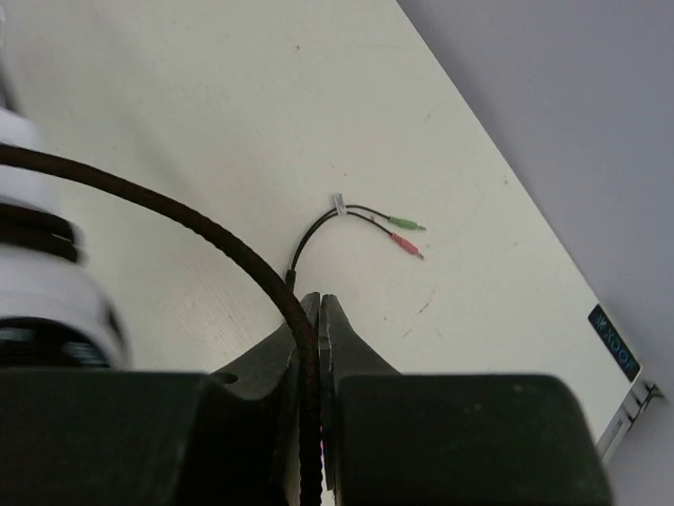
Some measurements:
Query: Say whether point (x=96, y=404) sits closer to the lens than point (x=392, y=31) does.
Result: Yes
Query: how far apart point (x=392, y=31) and point (x=650, y=72)
Use cm. Roughly is fine. Tell me briefly.
Result: 28 cm or so.
Query: Estimate the distance between the camera and point (x=526, y=273). Use cm. Roughly is fine. Tell me briefly.
Result: Maybe 51 cm.
Query: Point (x=650, y=72) or point (x=460, y=38): which one is nearer the camera? Answer in a sentence.
Result: Pretty sure it's point (x=650, y=72).
Query: What's the range from the camera to point (x=592, y=393) in cm? Roughly is fine. Answer in a sentence.
Result: It's 52 cm away.
Query: How far would I have to move to get from point (x=592, y=393) to point (x=526, y=273) in a straight line in cm? Roughly is fine. Tell me briefly.
Result: roughly 18 cm
Query: What depth does the camera see point (x=607, y=215) at in cm? Roughly is fine. Tell me briefly.
Result: Depth: 49 cm.
